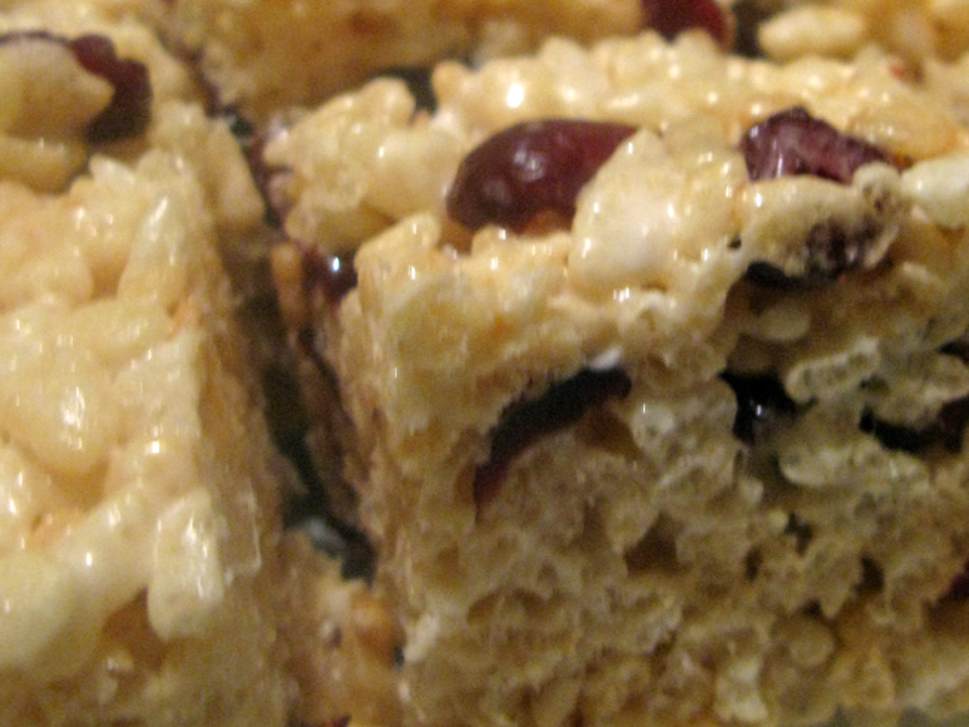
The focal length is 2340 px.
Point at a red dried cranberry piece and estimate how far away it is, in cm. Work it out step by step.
Pixel: (529, 173)
Endpoints: (448, 211), (632, 128)
Apparent size = √((632 − 448)² + (211 − 128)²) = 202 px
Actual size ≈ 1.2 cm
Distance from the camera = focal length × actual size / apparent size = 2340 × 1.2 / 202 = 13.9 cm
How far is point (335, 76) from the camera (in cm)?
16.3
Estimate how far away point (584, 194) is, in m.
0.14
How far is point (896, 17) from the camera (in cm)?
16.7
